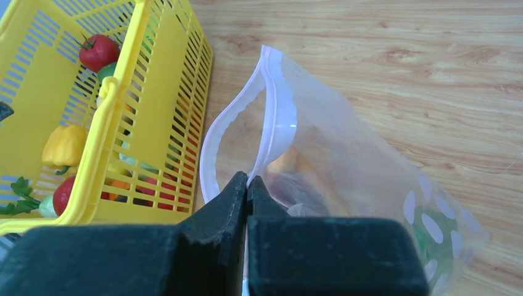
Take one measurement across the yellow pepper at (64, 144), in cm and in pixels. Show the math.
Physical span ≈ 7.8 cm
Edges: (57, 167), (71, 124)
Apparent span = sqrt((71 - 57)^2 + (167 - 124)^2) = 45 px
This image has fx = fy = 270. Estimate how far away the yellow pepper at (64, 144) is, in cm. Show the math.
Depth = focal length * physical span / apparent span = 270 * 7.8 / 45 = 46.8 cm
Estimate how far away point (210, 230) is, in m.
0.072
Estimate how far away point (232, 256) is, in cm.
7.1
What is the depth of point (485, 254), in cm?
31.4
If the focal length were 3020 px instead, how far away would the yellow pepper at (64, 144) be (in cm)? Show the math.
Depth = focal length * physical span / apparent span = 3020 * 7.8 / 45 = 523.5 cm
